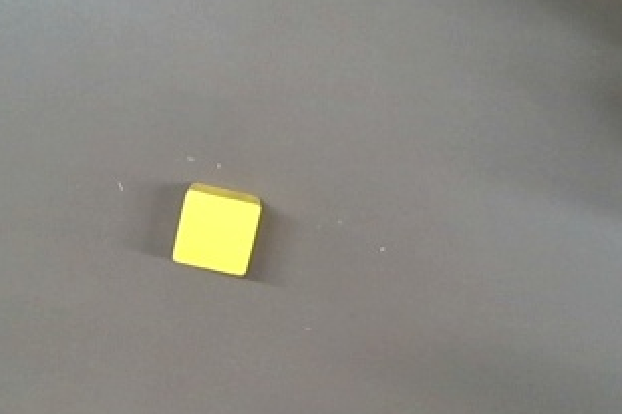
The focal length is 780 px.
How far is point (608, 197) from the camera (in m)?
0.549
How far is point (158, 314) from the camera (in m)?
0.576
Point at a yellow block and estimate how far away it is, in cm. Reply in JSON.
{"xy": [222, 218], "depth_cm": 51.0}
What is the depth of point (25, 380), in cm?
58.8
